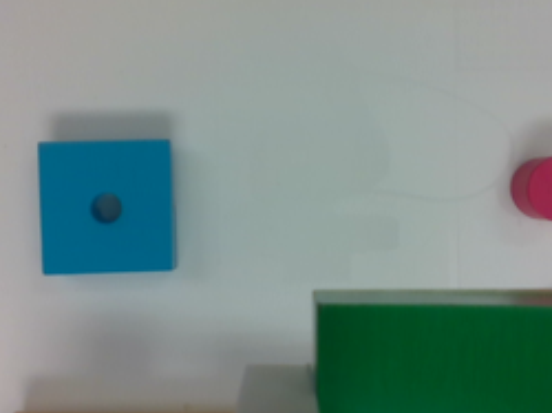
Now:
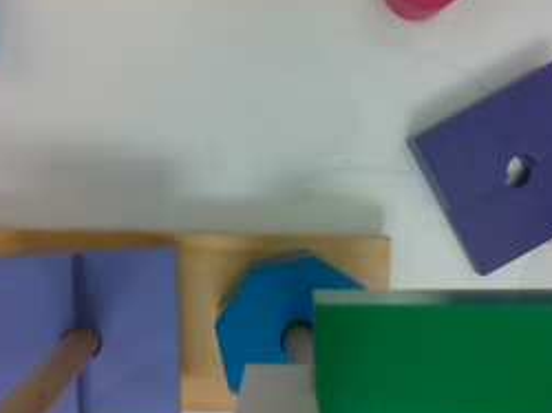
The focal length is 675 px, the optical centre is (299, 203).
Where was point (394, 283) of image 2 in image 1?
out of view
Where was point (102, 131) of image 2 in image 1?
[268, 323]
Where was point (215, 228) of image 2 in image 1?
hidden
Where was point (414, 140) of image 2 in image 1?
hidden
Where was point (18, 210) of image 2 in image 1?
[197, 394]
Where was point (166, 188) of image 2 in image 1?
hidden
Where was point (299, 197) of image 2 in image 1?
hidden
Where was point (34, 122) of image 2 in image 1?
[211, 317]
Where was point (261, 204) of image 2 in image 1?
hidden
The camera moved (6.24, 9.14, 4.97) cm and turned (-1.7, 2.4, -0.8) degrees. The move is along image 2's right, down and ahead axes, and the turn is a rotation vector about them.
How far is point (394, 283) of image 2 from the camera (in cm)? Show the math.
In image 1: out of view, so can't triangulate
Depth by eye ≈ 34.9 cm
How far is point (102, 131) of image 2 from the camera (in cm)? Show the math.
In image 1: (268, 323)
Lens distortion: small
Corrected for the turn = (268, 323) rotated by (1.7, -2.4, 0.8) degrees = (238, 302)
Disparity in y = 302 - 131 = 171 px
Pixels from centre = 302 - 203 = 99 px
Depth = (focal length * move down - pixels from centre * move ahead) / disparity = (675 * 9.14 - 99 * 4.97) / 171 = (6169.5 - 492.03) / 171 = 5677.47 / 171 = 33.2 cm
